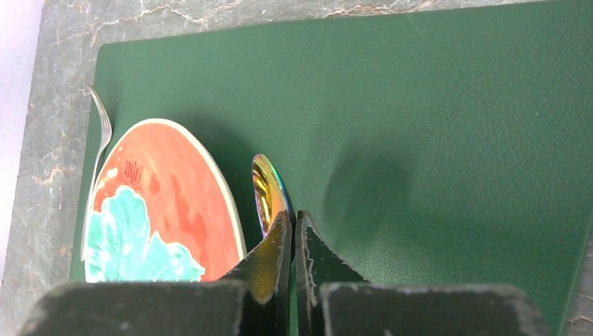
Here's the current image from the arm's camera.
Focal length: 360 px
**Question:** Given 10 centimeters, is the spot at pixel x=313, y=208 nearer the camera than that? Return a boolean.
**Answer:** False

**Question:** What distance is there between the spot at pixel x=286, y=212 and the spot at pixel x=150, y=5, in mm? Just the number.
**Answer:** 290

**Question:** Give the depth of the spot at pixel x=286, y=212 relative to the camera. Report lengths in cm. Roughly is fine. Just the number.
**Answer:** 13

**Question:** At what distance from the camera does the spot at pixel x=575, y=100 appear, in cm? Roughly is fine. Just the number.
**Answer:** 12

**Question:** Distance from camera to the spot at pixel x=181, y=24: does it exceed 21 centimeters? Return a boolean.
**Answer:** True

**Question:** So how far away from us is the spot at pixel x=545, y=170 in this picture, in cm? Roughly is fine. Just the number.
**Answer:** 12

